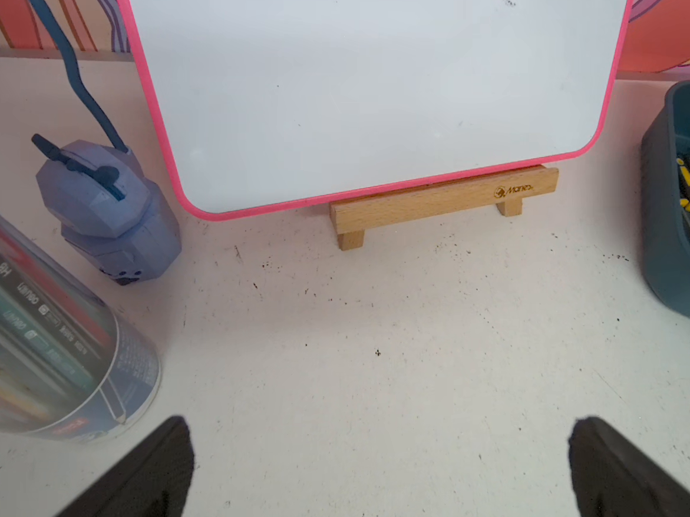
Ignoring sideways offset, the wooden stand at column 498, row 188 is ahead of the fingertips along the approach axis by 23 cm.
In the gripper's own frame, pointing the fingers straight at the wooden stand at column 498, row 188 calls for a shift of 9 cm to the right and 4 cm down.
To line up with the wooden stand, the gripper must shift right.
